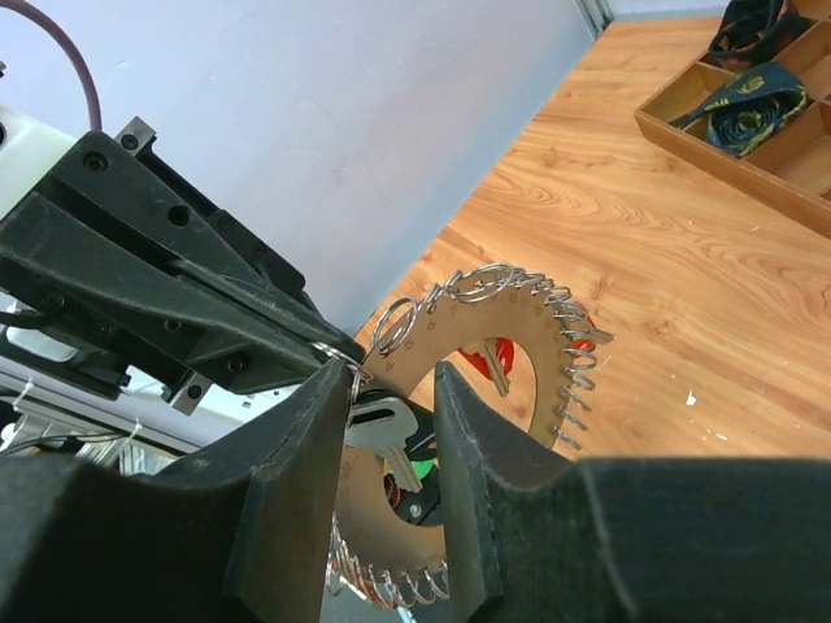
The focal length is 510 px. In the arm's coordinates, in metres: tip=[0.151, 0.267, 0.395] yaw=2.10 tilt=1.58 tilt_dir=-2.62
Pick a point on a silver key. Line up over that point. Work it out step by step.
Silver key: pixel (384, 435)
Spot straight below the gripper: (708, 601)
Gap right in the picture: about -0.021 m
Gap up in the picture: about -0.004 m
Picture right, in the arm's axes = (cos(yaw), sin(yaw)) = (cos(2.10), sin(2.10)) = (-0.505, 0.863)
Picture up, in the arm's axes = (-sin(yaw), cos(yaw)) = (-0.863, -0.505)
Move = gap right * picture right + gap up * picture up = -0.021 * (-0.505, 0.863) + (-0.004) * (-0.863, -0.505) = (0.014, -0.016) m
New position = tip + move = (0.151, 0.267) + (0.014, -0.016) = (0.165, 0.251) m
Distance to move = sqrt(0.014^2 + (-0.016)^2) = 0.021 m
Lined up before the move (within 0.02 m)? 0.021 >= 0.02, so no
